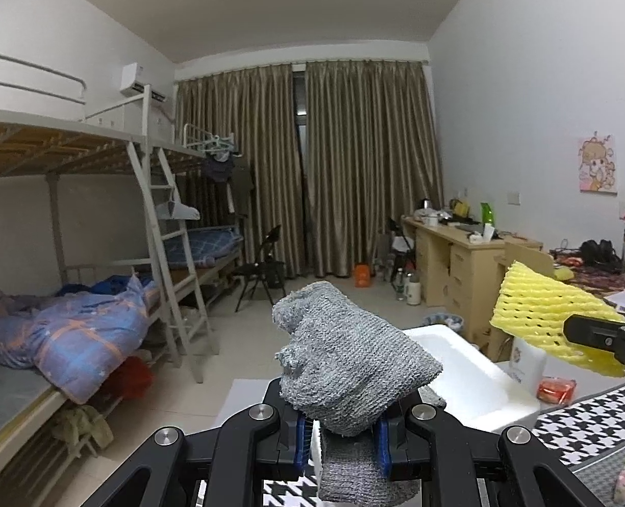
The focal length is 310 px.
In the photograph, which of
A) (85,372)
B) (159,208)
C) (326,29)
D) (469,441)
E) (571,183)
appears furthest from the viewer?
(326,29)

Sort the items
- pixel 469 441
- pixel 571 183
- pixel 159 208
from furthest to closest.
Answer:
pixel 159 208 > pixel 571 183 > pixel 469 441

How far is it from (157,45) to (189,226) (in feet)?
7.97

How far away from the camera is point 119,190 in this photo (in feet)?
8.76

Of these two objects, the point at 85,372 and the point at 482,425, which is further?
the point at 85,372

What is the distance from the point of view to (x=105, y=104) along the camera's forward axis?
228.1 cm

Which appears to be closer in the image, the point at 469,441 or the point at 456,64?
the point at 469,441

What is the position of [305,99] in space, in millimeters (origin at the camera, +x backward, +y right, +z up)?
(-3552, -120, 1899)

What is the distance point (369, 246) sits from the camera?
379.2 centimetres

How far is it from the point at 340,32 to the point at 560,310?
4.13 metres

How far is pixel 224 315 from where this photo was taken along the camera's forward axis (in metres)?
2.85

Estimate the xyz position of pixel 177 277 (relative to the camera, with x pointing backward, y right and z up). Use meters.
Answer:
(-2.215, -1.023, -0.172)

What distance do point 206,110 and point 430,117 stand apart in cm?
283.6

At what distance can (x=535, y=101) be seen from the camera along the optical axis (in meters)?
1.52

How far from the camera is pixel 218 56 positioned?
3.48 meters

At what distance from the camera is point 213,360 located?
201.5 cm

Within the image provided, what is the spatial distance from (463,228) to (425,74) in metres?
2.35

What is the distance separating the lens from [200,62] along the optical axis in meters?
3.51

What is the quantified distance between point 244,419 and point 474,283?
6.250 ft

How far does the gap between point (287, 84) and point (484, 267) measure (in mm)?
3158

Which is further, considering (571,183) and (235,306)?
(235,306)

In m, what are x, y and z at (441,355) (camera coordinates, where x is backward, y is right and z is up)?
(-0.311, 0.141, -0.112)

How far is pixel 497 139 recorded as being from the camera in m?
2.14
